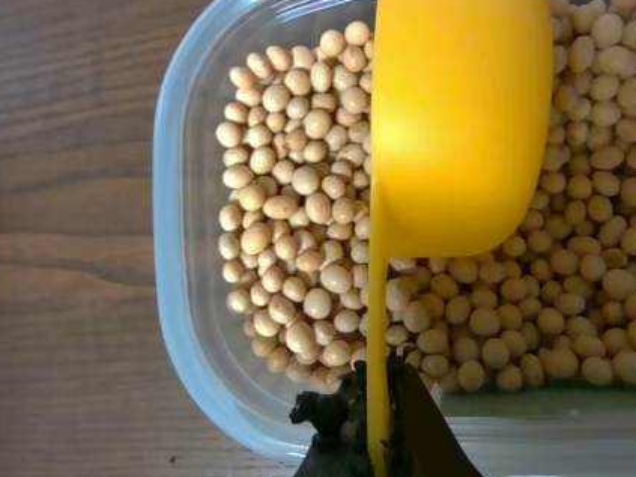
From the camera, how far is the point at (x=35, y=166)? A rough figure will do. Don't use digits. Twenty-three centimetres
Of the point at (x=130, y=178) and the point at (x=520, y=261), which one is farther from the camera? The point at (x=130, y=178)
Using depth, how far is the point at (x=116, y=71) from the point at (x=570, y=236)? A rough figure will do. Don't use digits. Twenty centimetres
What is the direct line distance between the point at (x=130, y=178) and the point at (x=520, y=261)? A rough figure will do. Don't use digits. Sixteen centimetres
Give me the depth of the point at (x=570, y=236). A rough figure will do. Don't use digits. Twelve centimetres
